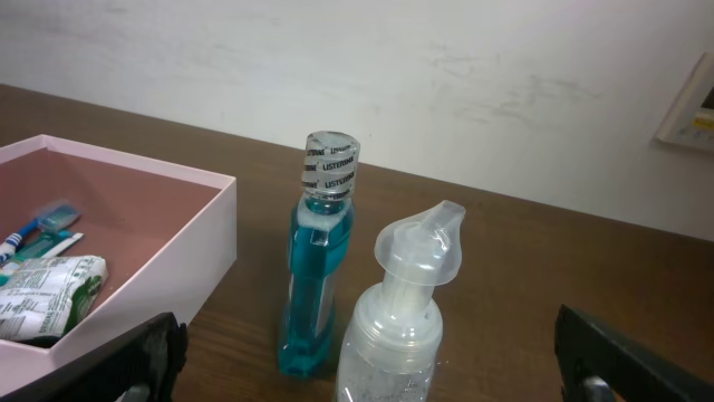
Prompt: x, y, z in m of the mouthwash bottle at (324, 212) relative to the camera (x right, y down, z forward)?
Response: [-0.017, 0.007, 0.213]

